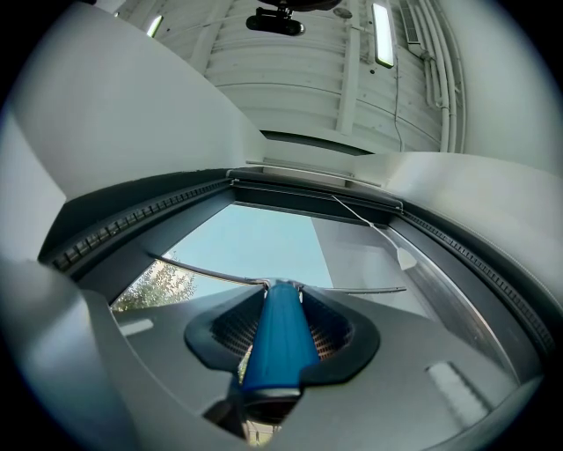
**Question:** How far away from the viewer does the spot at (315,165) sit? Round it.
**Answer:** 107 cm

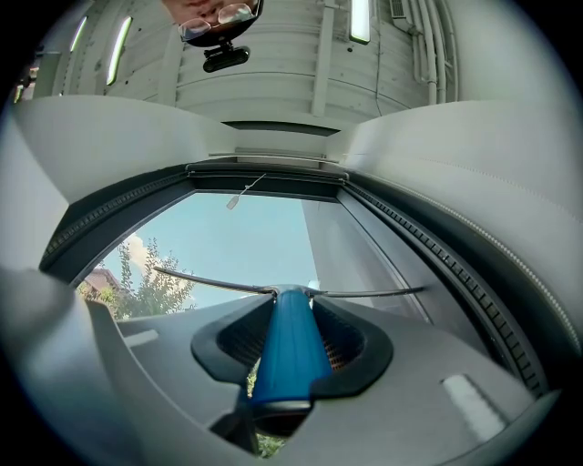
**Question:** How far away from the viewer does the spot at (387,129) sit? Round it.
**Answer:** 33 cm

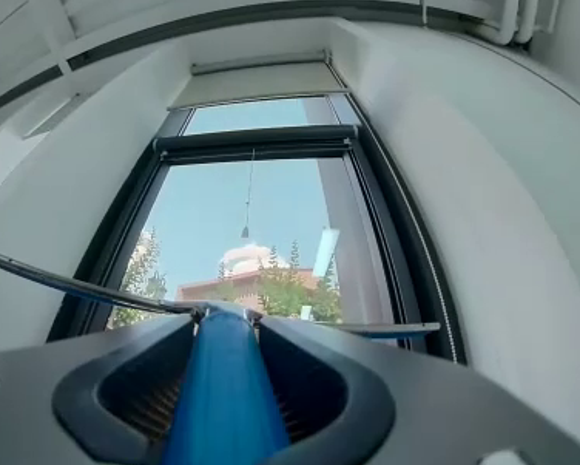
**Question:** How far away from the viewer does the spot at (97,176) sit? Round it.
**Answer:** 46 cm

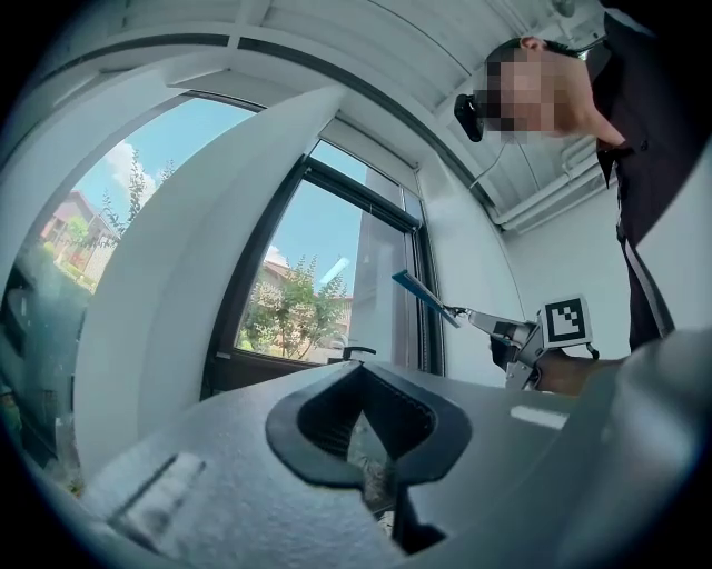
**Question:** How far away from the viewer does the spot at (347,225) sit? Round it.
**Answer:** 80 cm

